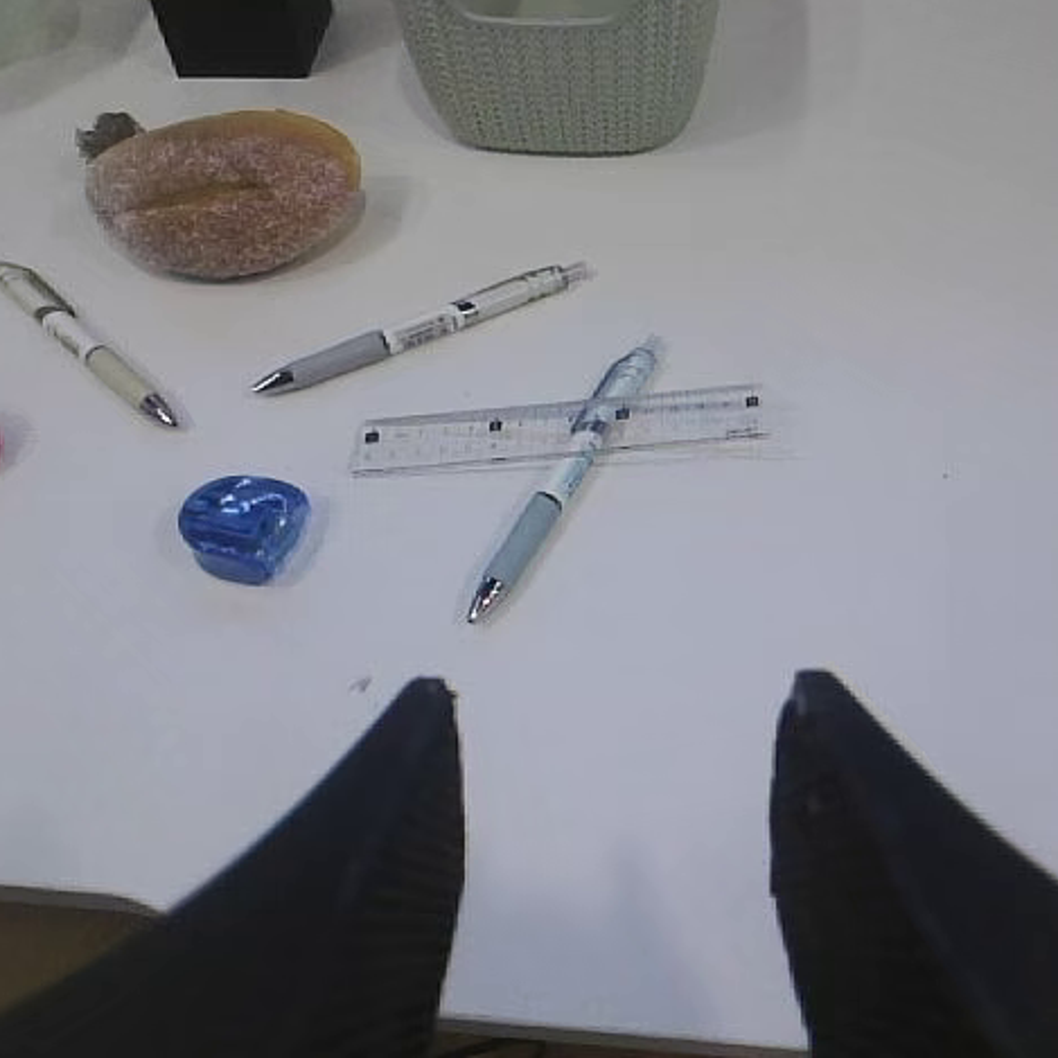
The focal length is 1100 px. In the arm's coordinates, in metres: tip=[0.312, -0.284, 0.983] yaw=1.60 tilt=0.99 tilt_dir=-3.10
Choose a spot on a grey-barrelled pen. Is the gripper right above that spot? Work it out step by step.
Grey-barrelled pen: pixel (59, 319)
Where the gripper would land: (621, 992)
Offset right in the picture ≈ -0.230 m
Offset up in the picture ≈ 0.266 m
Picture right, in the arm's axes = (cos(yaw), sin(yaw)) = (cos(1.60), sin(1.60)) = (-0.029, 1.000)
Picture up, in the arm's axes = (-sin(yaw), cos(yaw)) = (-1.000, -0.029)
Move = offset right · picture right + offset up · picture up = -0.230 · (-0.029, 1.000) + 0.266 · (-1.000, -0.029) = (-0.259, -0.238) m
Target = tip + move = (0.312, -0.284) + (-0.259, -0.238) = (0.053, -0.522) m
Length of the move = √((-0.259)² + (-0.238)²) = 0.352 m
Lined up (within 0.02 m)? 0.352 ≥ 0.02, so no
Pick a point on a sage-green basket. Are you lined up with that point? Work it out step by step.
Sage-green basket: pixel (535, 64)
Where the gripper would land: (621, 992)
Offset right in the picture ≈ -0.031 m
Offset up in the picture ≈ 0.378 m
Picture right, in the arm's axes = (cos(yaw), sin(yaw)) = (cos(1.60), sin(1.60)) = (-0.029, 1.000)
Picture up, in the arm's axes = (-sin(yaw), cos(yaw)) = (-1.000, -0.029)
Move = offset right · picture right + offset up · picture up = -0.031 · (-0.029, 1.000) + 0.378 · (-1.000, -0.029) = (-0.377, -0.042) m
Target = tip + move = (0.312, -0.284) + (-0.377, -0.042) = (-0.065, -0.326) m
Length of the move = √((-0.377)² + (-0.042)²) = 0.379 m
Lined up (within 0.02 m)? 0.379 ≥ 0.02, so no
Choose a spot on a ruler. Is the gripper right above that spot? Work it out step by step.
Ruler: pixel (695, 416)
Where the gripper would land: (621, 992)
Offset right in the picture ≈ 0.033 m
Offset up in the picture ≈ 0.206 m
Picture right, in the arm's axes = (cos(yaw), sin(yaw)) = (cos(1.60), sin(1.60)) = (-0.029, 1.000)
Picture up, in the arm's axes = (-sin(yaw), cos(yaw)) = (-1.000, -0.029)
Move = offset right · picture right + offset up · picture up = 0.033 · (-0.029, 1.000) + 0.206 · (-1.000, -0.029) = (-0.207, 0.027) m
Target = tip + move = (0.312, -0.284) + (-0.207, 0.027) = (0.105, -0.257) m
Length of the move = √((-0.207)² + 0.027²) = 0.209 m
Lined up (within 0.02 m)? 0.209 ≥ 0.02, so no
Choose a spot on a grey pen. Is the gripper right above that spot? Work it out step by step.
Grey pen: pixel (364, 348)
Where the gripper would land: (621, 992)
Offset right in the picture ≈ -0.101 m
Offset up in the picture ≈ 0.245 m
Picture right, in the arm's axes = (cos(yaw), sin(yaw)) = (cos(1.60), sin(1.60)) = (-0.029, 1.000)
Picture up, in the arm's axes = (-sin(yaw), cos(yaw)) = (-1.000, -0.029)
Move = offset right · picture right + offset up · picture up = -0.101 · (-0.029, 1.000) + 0.245 · (-1.000, -0.029) = (-0.242, -0.108) m
Target = tip + move = (0.312, -0.284) + (-0.242, -0.108) = (0.070, -0.392) m
Length of the move = √((-0.242)² + (-0.108)²) = 0.265 m
Lined up (within 0.02 m)? 0.265 ≥ 0.02, so no
